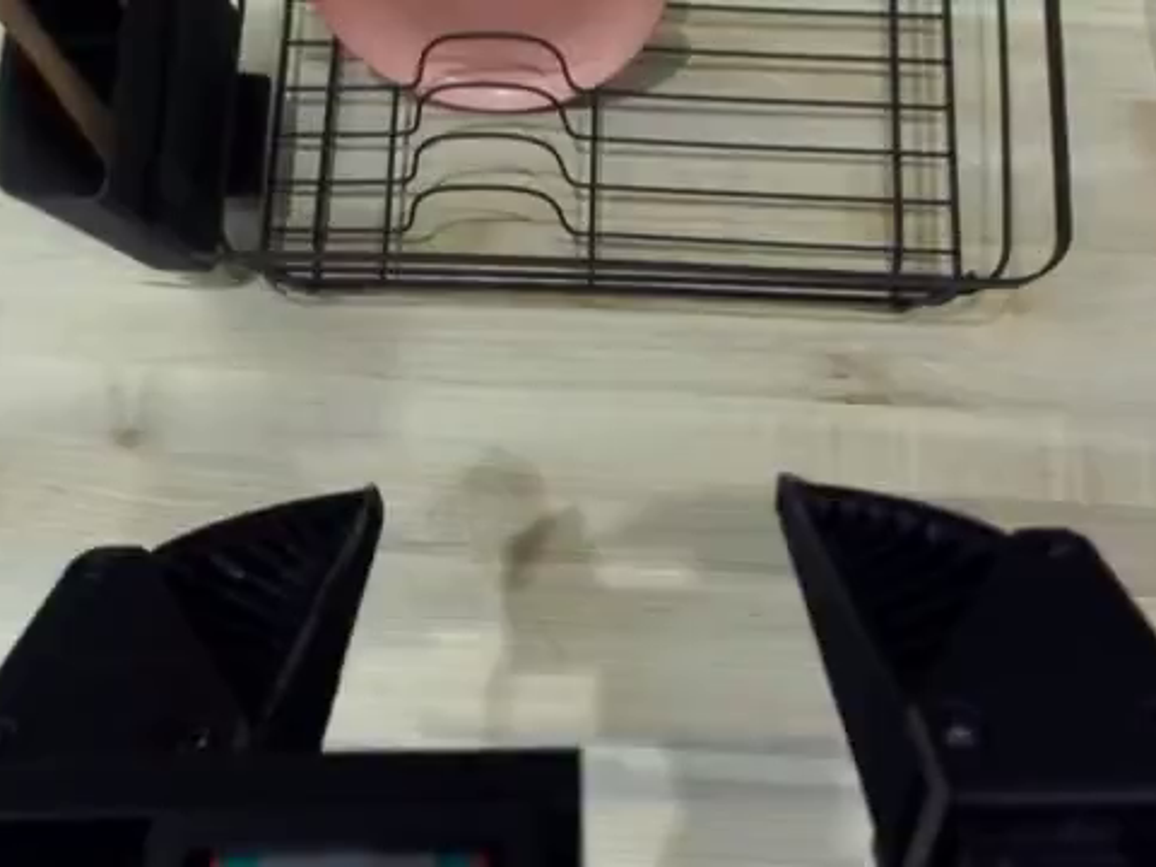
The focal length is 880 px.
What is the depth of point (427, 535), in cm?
45.9
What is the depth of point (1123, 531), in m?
0.46
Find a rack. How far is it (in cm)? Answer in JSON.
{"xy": [815, 157], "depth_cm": 49.1}
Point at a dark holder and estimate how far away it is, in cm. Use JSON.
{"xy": [152, 51], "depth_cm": 38.4}
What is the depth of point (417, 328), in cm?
47.7
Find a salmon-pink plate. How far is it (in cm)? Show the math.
Location: (494, 56)
Opposite edges: (355, 55), (637, 55)
Apparent span = 637 - 355 = 282 px
Real span ≈ 14.6 cm
Distance = focal length × real span / apparent span = 880 × 14.6 / 282 = 45.6 cm
